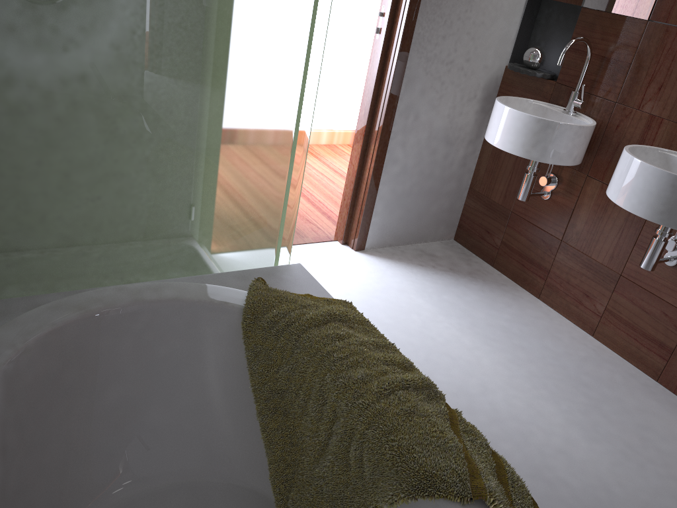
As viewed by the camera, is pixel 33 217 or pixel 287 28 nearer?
pixel 33 217

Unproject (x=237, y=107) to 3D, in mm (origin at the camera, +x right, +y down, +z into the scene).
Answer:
(-247, -356, 1427)

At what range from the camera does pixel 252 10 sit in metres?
1.33

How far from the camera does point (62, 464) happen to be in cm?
129

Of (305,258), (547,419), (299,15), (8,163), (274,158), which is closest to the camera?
(8,163)

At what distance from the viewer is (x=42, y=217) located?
1.31 metres

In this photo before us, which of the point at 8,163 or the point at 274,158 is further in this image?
the point at 274,158

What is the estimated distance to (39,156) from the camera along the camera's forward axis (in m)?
1.25

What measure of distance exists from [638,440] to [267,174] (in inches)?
61.4

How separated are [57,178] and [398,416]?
892mm

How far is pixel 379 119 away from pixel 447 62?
0.41 m

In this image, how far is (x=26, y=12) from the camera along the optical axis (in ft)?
3.66

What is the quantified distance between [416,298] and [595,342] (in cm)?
79

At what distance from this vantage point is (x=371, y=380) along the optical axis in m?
1.22

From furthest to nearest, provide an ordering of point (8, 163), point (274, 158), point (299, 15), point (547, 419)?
point (547, 419)
point (274, 158)
point (299, 15)
point (8, 163)

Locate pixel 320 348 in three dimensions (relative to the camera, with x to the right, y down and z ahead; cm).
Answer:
(-4, 21, 130)

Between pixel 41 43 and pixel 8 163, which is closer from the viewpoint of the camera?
pixel 41 43

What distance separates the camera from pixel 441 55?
262 cm

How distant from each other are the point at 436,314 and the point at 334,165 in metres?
1.81

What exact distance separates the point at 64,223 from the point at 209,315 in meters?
0.39

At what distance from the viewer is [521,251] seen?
2877mm

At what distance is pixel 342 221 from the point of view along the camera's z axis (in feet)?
9.62

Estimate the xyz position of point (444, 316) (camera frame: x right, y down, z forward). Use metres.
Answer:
(0.46, 0.27, 2.52)
